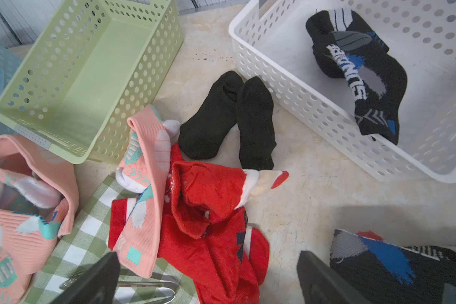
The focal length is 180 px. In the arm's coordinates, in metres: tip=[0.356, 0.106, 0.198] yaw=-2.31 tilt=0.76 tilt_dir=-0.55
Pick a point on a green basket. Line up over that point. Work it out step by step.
Green basket: at (88, 90)
Spot straight below the gripper: (230, 227)
Error right in the image ≈ -0.282 m
Error up in the image ≈ 0.232 m
Image right, in the arm's axes = (cos(yaw), sin(yaw)) = (cos(-2.31), sin(-2.31)) = (-0.674, -0.739)
Image up, in the arm's axes = (-sin(yaw), cos(yaw)) = (0.739, -0.674)
Move = error right * image right + error up * image up = -0.282 * (-0.674, -0.739) + 0.232 * (0.739, -0.674) = (0.362, 0.052) m
New position = tip + move = (0.356, 0.106) + (0.362, 0.052) = (0.718, 0.158) m
Distance to move = sqrt(0.362^2 + 0.052^2) = 0.366 m
Lined up already (within 0.02 m)? 0.366 >= 0.02, so no
